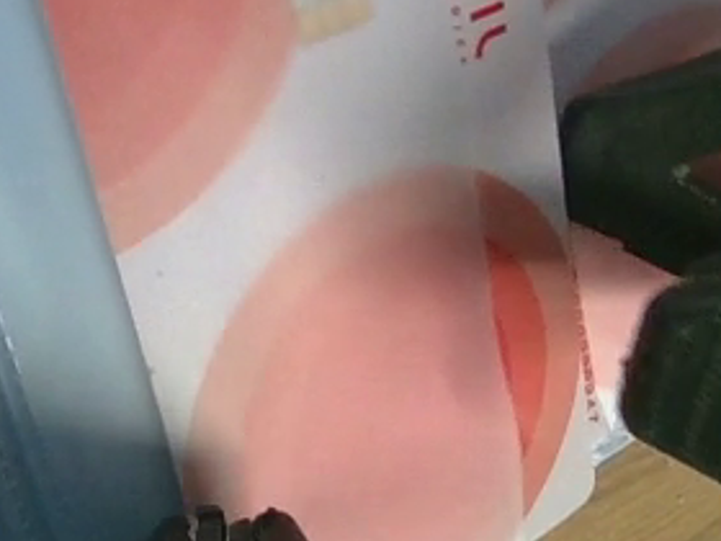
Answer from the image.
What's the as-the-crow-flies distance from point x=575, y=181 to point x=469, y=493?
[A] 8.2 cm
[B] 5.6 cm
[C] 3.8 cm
[C]
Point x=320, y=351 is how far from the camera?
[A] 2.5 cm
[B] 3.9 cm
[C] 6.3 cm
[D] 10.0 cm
[D]
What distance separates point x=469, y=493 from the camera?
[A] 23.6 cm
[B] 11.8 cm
[B]
